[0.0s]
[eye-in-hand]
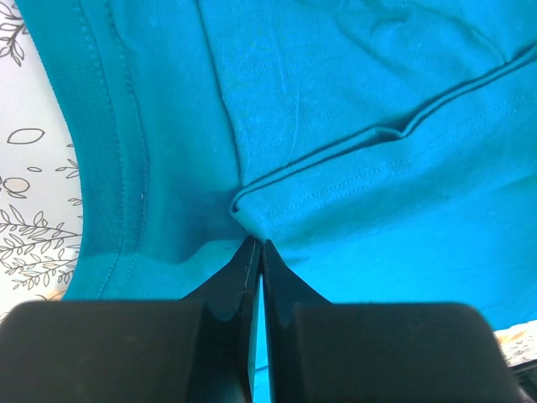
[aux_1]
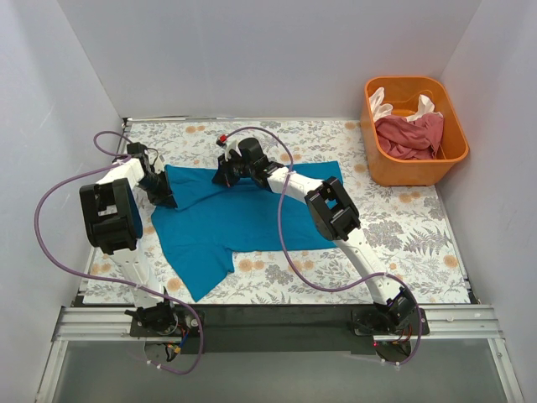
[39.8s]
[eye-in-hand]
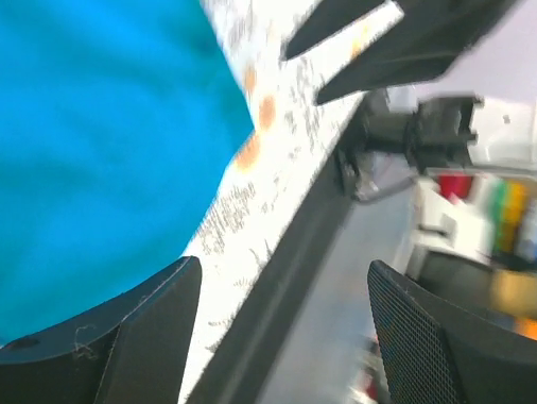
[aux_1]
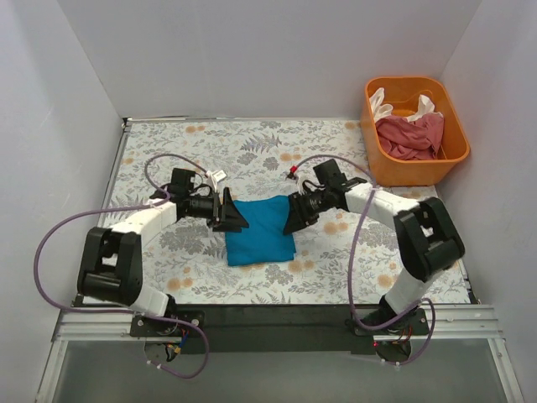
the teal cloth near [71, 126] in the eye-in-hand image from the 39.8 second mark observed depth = 18.2 centimeters
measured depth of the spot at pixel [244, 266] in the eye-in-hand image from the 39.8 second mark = 36.1 centimeters
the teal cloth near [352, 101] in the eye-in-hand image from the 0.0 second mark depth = 12.5 centimeters
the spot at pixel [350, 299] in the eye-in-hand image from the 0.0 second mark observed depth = 22.2 centimeters
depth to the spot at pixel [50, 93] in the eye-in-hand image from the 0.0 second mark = 9.6 centimeters
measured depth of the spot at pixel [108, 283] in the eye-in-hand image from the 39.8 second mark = 20.5 centimeters
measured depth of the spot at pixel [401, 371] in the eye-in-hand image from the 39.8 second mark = 10.2 centimeters
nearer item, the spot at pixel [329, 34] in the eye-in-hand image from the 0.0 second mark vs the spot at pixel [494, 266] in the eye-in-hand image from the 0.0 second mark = the spot at pixel [329, 34] in the eye-in-hand image from the 0.0 second mark
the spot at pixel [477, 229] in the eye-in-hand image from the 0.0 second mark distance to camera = 21.8 centimeters
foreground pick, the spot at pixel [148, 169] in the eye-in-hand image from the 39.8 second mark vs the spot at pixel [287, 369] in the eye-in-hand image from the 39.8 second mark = the spot at pixel [148, 169] in the eye-in-hand image from the 39.8 second mark
